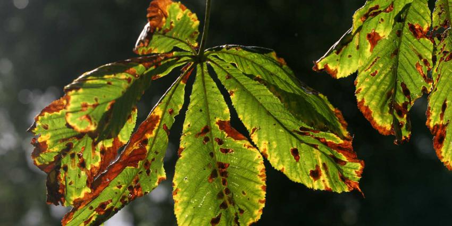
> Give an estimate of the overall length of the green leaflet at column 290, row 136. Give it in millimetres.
160 millimetres
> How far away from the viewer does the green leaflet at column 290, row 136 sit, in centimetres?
56.8 centimetres
